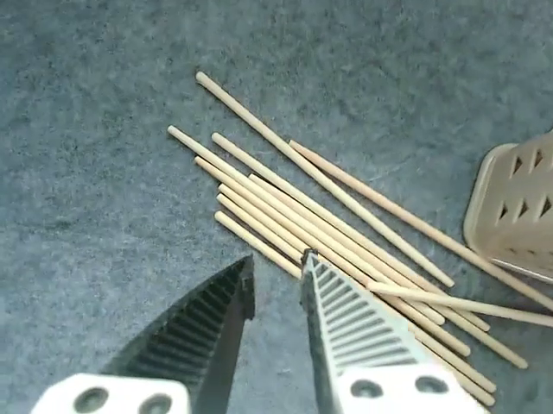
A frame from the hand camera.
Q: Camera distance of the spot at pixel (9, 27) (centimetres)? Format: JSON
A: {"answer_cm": 24.5}
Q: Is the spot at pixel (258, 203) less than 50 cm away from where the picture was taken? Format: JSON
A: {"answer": true}
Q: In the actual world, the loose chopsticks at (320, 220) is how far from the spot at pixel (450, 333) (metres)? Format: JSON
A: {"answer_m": 0.099}
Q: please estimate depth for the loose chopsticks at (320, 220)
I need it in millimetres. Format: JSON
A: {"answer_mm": 228}
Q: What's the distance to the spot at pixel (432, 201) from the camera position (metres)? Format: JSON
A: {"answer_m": 0.234}
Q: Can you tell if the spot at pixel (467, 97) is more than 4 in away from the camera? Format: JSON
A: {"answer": true}
